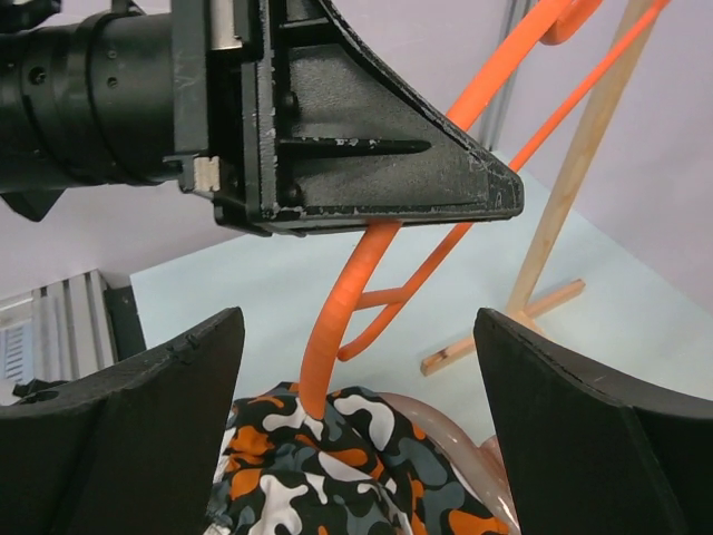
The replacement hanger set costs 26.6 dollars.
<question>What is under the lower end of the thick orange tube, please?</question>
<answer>Camouflage-patterned fabric</answer>
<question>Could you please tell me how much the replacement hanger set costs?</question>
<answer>26.6 dollars</answer>
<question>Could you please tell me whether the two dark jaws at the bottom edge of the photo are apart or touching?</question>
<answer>The two jaws are apart.</answer>
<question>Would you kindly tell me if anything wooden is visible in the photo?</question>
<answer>Yes, there is something wooden in view.</answer>
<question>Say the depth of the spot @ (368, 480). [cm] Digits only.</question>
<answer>29</answer>
